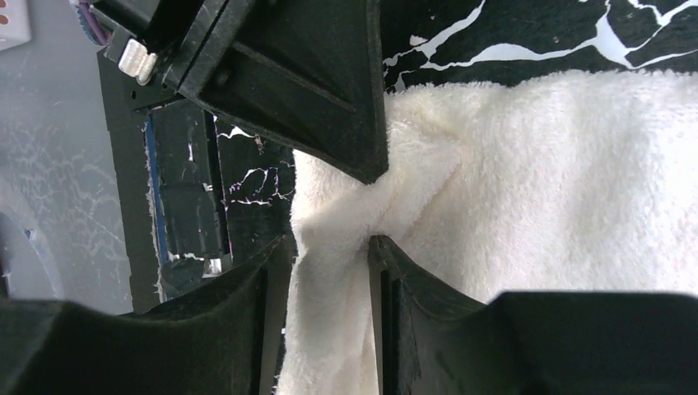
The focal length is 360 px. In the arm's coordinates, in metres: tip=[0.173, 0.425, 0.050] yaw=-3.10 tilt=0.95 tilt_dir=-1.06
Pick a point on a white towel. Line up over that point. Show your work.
White towel: pixel (534, 195)
Where the gripper would land: (335, 240)
Offset right in the image ≈ 0.075 m
Offset up in the image ≈ 0.021 m
Image right, in the arm's axes = (cos(yaw), sin(yaw)) = (cos(-3.10), sin(-3.10)) = (-0.999, -0.042)
Image up, in the arm's axes = (-sin(yaw), cos(yaw)) = (0.042, -0.999)
Move = offset right · image right + offset up · image up = 0.075 · (-0.999, -0.042) + 0.021 · (0.042, -0.999) = (-0.074, -0.024) m
Goal = tip + move = (0.173, 0.425) + (-0.074, -0.024) = (0.099, 0.401) m
Distance to move = √((-0.074)² + (-0.024)²) = 0.078 m
Lined up before moving (within 0.02 m)? 0.078 ≥ 0.02, so no
